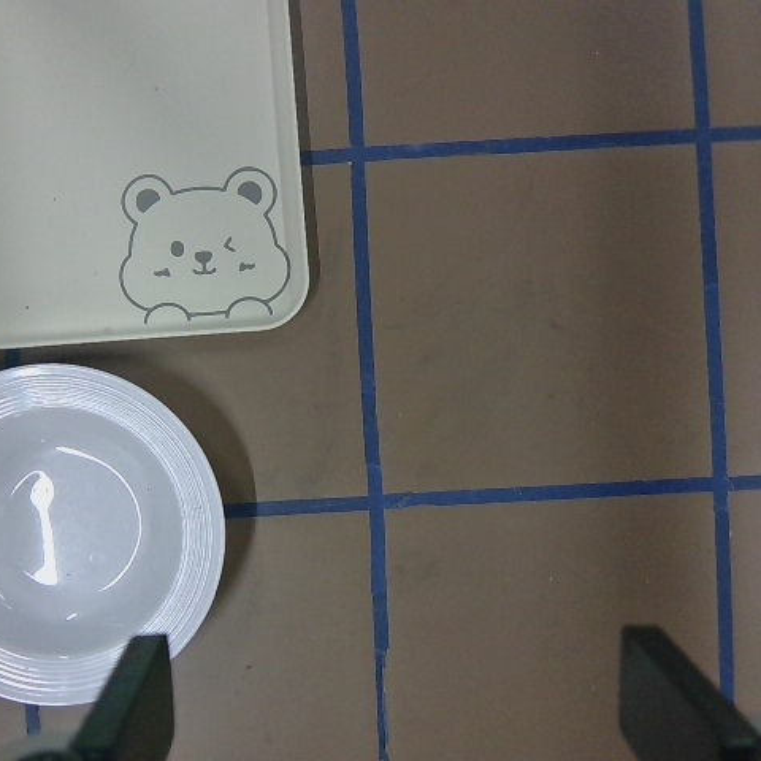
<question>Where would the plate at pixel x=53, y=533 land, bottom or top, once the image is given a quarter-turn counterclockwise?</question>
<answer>bottom</answer>
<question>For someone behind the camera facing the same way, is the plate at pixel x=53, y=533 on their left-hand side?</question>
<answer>yes</answer>
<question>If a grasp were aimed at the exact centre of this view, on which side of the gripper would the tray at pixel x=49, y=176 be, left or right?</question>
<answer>left</answer>
